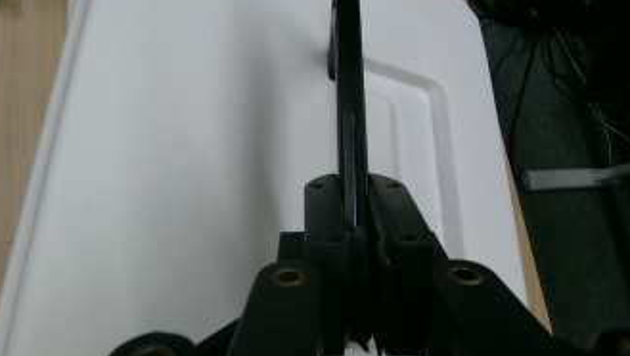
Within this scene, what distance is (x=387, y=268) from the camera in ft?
0.253

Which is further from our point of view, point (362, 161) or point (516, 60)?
point (516, 60)

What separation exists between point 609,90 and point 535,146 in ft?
1.481

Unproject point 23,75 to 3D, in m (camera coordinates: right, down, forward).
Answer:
(-0.204, -0.072, 0.292)

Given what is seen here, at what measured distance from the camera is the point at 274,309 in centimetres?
6.2

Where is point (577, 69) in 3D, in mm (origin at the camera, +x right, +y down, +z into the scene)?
(1068, -440, 1678)

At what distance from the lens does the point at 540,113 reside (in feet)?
5.009

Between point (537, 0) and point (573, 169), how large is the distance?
62.8 centimetres

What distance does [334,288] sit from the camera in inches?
3.07

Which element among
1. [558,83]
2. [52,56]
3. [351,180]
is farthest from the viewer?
[558,83]

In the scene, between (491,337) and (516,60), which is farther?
(516,60)

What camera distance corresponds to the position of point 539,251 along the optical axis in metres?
1.361

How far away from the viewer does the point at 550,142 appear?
59.46 inches

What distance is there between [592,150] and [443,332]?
6.166 ft

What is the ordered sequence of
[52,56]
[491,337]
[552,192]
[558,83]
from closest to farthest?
[491,337] → [52,56] → [552,192] → [558,83]

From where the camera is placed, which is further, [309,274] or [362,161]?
[362,161]

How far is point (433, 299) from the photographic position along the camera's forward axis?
69 millimetres

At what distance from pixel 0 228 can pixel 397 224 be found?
0.286 metres

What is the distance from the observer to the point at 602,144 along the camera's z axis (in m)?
1.645

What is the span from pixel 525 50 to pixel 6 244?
1.719 meters

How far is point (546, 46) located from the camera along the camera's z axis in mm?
1627

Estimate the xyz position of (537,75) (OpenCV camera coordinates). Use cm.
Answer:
(84.1, -38.8, 156.4)
